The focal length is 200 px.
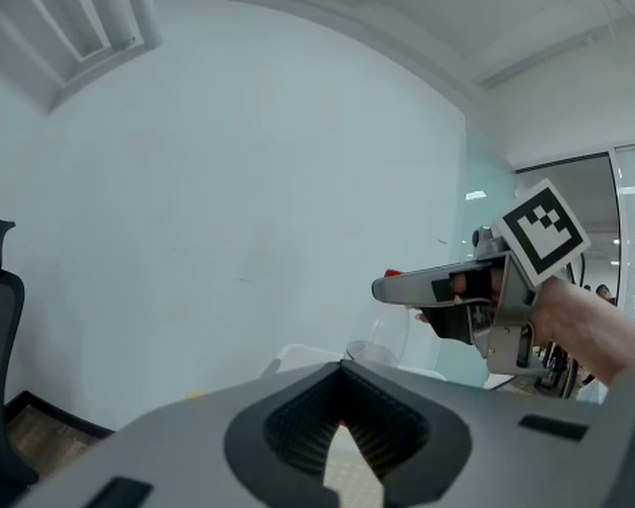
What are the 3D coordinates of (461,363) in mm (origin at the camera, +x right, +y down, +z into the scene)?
(1121, 871, 1232)

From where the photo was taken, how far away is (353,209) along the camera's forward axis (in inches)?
38.87

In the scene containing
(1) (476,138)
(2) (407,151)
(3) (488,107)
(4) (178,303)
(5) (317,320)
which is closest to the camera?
(4) (178,303)

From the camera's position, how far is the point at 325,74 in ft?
3.027

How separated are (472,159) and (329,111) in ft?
3.975

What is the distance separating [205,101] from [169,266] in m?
0.755

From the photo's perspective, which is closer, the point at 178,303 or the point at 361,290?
the point at 178,303

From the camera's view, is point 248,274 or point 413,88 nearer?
point 248,274

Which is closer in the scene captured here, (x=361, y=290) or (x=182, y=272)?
(x=182, y=272)

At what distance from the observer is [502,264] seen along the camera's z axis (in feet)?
0.393

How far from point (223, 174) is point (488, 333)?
96.7 centimetres

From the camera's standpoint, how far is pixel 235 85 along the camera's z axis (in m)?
0.798

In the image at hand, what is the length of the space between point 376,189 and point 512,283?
1005mm

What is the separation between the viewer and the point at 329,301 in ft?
3.151

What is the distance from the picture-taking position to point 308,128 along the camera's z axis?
0.909 metres

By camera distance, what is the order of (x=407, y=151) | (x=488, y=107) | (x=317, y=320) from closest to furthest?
(x=317, y=320), (x=407, y=151), (x=488, y=107)

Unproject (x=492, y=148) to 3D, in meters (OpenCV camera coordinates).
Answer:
(1.584, -1.000, 1.341)

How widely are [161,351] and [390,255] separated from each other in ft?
3.990

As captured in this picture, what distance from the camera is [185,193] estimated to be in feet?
2.521

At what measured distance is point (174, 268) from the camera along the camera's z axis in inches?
30.00

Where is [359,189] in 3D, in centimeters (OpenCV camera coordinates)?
(21.0, -33.5, 99.4)

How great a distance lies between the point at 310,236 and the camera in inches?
36.49

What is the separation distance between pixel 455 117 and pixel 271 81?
55.52 inches
